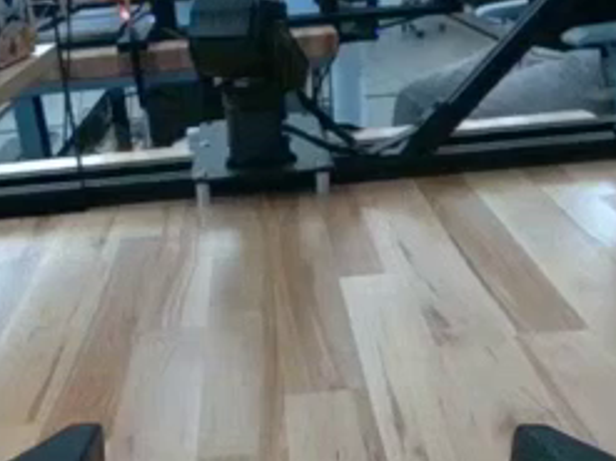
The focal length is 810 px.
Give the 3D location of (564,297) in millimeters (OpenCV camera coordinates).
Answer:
(159, 43, 514)

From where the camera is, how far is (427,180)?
29.51 inches

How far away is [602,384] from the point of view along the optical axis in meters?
0.418

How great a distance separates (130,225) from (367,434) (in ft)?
1.230

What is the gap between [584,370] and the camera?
0.432 meters

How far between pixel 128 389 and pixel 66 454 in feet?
1.181

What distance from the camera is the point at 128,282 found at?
578 mm

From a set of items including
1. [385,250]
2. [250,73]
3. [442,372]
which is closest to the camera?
[442,372]

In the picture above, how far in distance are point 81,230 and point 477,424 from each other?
421 millimetres

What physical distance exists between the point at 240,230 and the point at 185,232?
0.150 feet

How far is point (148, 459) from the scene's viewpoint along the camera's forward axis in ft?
1.232

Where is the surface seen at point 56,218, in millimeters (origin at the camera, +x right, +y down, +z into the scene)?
(-230, -11, 726)

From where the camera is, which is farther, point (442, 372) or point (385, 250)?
point (385, 250)

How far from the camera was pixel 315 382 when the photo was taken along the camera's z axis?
436 mm

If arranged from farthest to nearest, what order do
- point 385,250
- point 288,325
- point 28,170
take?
point 28,170
point 385,250
point 288,325

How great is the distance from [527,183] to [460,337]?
288 mm

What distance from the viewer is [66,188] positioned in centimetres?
74.9

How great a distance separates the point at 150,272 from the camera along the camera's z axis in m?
0.591

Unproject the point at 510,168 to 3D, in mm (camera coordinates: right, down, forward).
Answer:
(184, -55, 770)

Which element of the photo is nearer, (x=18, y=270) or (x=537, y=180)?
(x=18, y=270)

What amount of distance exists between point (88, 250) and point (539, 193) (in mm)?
377

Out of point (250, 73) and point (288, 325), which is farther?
point (250, 73)

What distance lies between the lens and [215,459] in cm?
37.3
